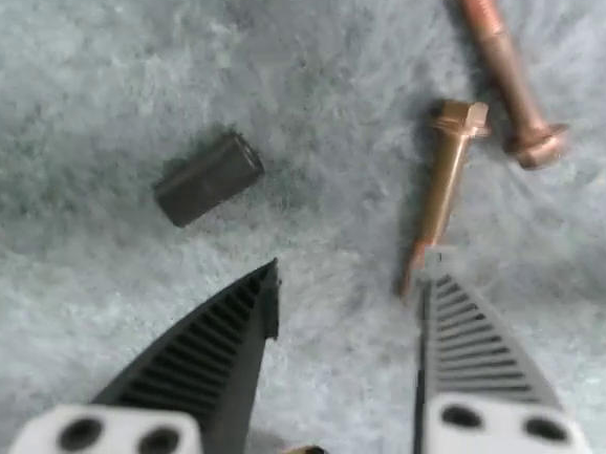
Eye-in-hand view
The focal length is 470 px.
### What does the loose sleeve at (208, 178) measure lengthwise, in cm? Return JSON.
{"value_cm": 3.6}

